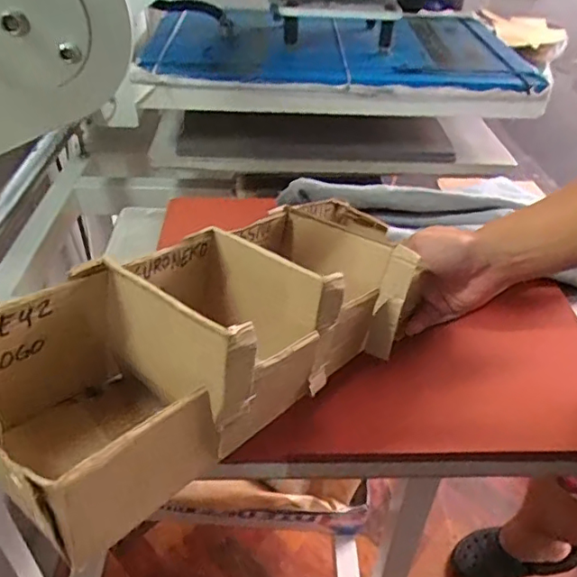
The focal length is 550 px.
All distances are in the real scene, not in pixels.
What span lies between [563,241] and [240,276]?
11.41 inches

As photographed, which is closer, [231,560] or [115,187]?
[115,187]

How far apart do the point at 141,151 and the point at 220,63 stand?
30.3cm

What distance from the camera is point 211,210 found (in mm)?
733

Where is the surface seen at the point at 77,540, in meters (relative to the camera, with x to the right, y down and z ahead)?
(-0.098, 0.117, 0.260)

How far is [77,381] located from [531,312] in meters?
0.454

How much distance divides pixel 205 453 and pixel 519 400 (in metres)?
0.307

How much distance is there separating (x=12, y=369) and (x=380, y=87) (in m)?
0.652

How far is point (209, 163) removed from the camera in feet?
2.857

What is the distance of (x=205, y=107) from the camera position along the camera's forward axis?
2.658ft

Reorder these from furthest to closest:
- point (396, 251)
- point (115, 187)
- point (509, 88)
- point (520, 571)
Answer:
1. point (520, 571)
2. point (115, 187)
3. point (509, 88)
4. point (396, 251)

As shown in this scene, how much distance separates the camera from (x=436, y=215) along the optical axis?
644 mm

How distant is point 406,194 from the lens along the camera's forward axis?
0.620m

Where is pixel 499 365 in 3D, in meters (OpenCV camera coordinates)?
(0.202, 0.074, 0.529)

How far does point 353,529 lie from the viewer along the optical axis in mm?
1048

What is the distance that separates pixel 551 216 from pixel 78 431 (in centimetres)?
41.6

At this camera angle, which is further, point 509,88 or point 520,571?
point 520,571

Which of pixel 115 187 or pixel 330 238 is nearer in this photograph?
pixel 330 238

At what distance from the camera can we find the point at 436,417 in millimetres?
471

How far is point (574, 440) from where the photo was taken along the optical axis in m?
0.455

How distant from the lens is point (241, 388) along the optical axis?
0.316 metres

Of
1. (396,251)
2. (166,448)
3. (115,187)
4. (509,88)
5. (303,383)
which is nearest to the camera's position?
(166,448)

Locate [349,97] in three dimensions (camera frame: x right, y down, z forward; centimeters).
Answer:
(8.7, -27.2, 78.4)
